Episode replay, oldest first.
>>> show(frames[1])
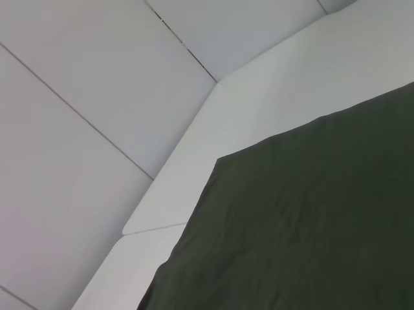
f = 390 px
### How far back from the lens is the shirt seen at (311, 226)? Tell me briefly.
About 45.4 centimetres.

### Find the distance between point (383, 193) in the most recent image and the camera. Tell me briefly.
It's roughly 41.3 centimetres from the lens.

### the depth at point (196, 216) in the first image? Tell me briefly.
Roughly 67.9 centimetres from the viewpoint.

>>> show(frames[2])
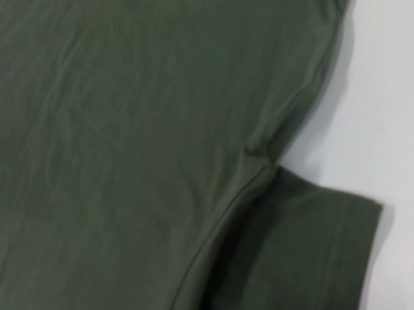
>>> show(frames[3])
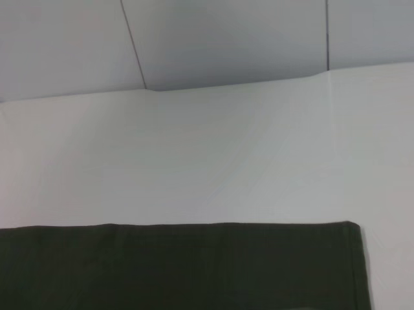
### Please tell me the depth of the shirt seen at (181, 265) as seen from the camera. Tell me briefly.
It's 41.5 centimetres away.

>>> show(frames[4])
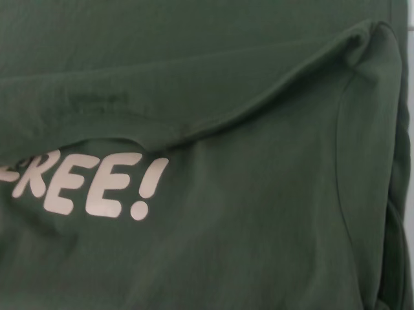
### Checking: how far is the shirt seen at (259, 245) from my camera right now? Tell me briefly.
I'd say 23.5 centimetres.

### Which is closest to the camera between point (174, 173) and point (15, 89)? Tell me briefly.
Closer: point (174, 173)

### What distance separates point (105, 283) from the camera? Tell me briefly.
26.1 centimetres or so.

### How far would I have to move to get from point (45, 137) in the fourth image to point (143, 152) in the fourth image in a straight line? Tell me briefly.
Straight line: 11.2 centimetres.

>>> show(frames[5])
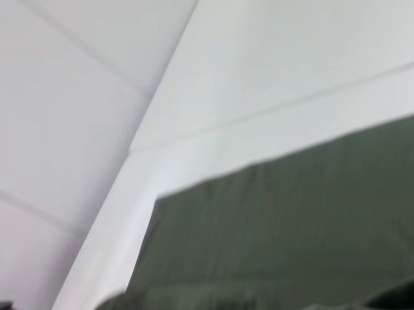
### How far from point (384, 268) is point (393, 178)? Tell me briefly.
~8.8 centimetres

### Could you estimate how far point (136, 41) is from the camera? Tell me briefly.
Close to 105.8 centimetres.

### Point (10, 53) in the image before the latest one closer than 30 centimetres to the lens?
nope

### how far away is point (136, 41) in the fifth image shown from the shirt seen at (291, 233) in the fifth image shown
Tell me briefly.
That's roughly 79.3 centimetres.

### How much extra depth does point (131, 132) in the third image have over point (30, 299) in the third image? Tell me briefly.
About 31.3 centimetres.

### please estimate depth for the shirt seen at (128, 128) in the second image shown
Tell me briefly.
Somewhere near 31.8 centimetres.

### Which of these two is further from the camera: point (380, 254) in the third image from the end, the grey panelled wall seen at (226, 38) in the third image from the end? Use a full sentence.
The grey panelled wall seen at (226, 38) in the third image from the end sits farther back.

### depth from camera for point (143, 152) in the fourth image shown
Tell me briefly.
30.5 centimetres.

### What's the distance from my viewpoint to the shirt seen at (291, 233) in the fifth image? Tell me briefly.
It's about 43.5 centimetres away.

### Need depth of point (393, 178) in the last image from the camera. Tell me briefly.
Around 37.5 centimetres.

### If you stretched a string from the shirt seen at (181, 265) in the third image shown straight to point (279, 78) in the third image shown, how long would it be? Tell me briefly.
It's about 54.9 centimetres.

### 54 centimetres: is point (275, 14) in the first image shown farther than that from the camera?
yep

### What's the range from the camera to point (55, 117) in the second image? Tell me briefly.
Maybe 36.0 centimetres.

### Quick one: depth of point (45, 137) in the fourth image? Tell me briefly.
Looks like 35.8 centimetres.

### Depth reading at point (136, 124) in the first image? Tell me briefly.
I'd estimate 100.3 centimetres.

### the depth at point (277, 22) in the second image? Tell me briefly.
That's 28.9 centimetres.

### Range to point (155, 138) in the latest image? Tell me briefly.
Maybe 90.6 centimetres.

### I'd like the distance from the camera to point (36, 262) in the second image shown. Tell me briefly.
Estimated at 30.9 centimetres.

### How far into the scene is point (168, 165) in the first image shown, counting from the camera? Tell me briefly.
Roughly 100.5 centimetres from the viewpoint.

